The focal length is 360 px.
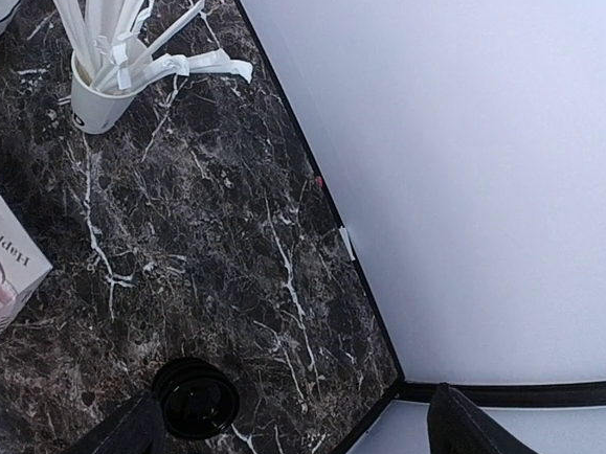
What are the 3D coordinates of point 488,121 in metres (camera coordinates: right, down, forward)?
(0.245, -0.139, 0.418)

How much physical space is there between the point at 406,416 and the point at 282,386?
31.5 cm

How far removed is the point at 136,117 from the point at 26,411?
0.376 m

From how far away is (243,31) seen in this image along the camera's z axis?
0.574 m

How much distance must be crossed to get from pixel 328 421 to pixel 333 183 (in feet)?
1.317

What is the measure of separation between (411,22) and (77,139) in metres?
0.463

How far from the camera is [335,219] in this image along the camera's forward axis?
2.071 feet

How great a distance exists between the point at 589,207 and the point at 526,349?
0.253 metres

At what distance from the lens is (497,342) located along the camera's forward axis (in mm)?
514

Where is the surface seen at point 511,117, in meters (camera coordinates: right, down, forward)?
(0.269, -0.141, 0.395)

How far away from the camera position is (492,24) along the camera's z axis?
0.363m

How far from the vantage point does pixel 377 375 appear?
603mm

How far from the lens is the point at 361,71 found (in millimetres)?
512

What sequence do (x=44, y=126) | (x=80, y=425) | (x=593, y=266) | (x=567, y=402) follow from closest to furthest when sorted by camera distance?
(x=80, y=425), (x=44, y=126), (x=593, y=266), (x=567, y=402)

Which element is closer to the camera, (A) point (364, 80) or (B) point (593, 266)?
(B) point (593, 266)

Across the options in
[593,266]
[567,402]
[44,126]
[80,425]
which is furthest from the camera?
[567,402]

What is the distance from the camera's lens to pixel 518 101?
38.1 cm

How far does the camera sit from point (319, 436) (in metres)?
0.491

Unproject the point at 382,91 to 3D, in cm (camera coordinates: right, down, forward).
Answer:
(12.0, -20.3, 50.4)

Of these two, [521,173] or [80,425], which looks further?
[521,173]

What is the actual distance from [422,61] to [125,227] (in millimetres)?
444

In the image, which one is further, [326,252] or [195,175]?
[326,252]

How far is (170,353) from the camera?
38.4 cm
